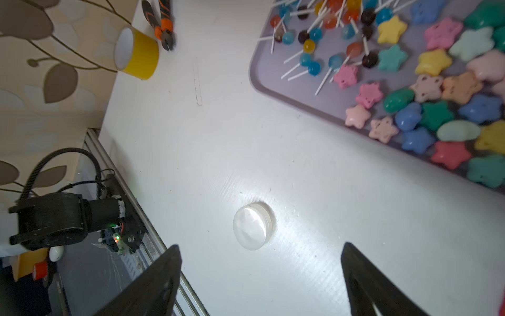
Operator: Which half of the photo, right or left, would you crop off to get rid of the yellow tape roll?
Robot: left
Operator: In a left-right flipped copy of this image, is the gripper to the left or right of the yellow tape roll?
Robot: left
